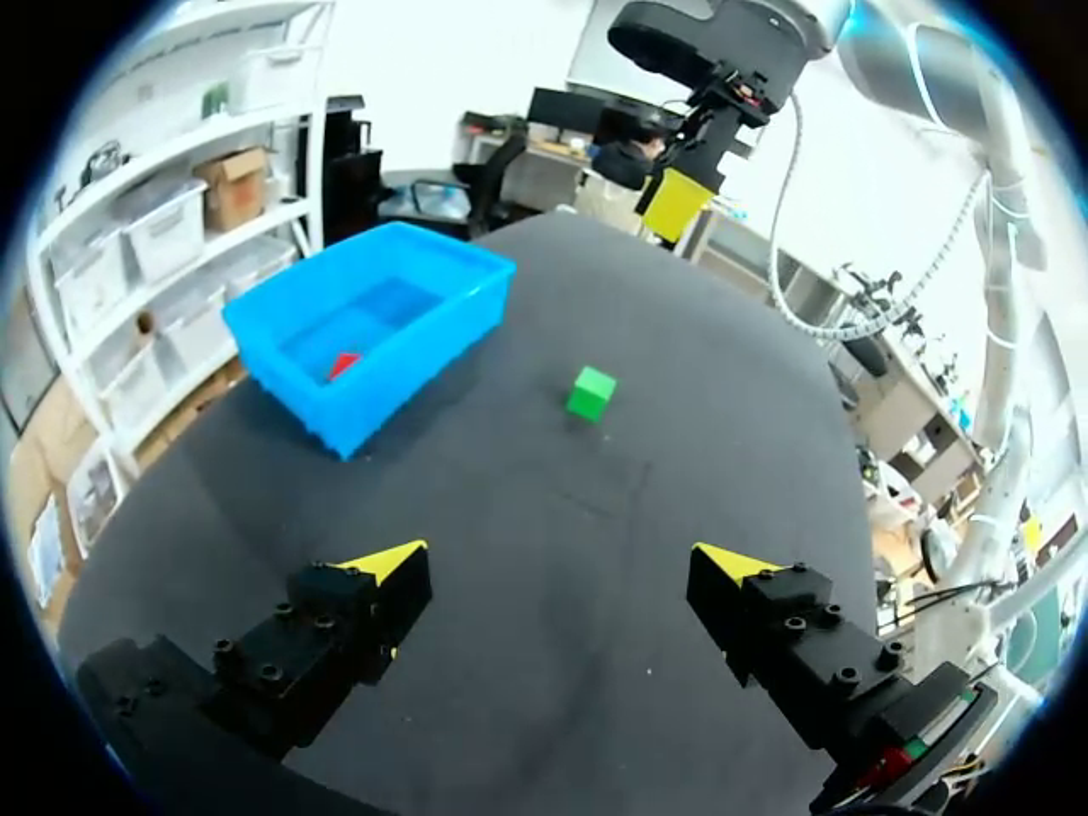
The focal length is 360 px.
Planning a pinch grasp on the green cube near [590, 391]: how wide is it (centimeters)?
Probably around 3.3 cm.
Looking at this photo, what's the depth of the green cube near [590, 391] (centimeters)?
I'd estimate 29.0 cm.
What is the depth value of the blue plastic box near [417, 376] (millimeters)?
Maybe 265 mm.
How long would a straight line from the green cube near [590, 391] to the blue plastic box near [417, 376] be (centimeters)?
My estimate is 13.9 cm.
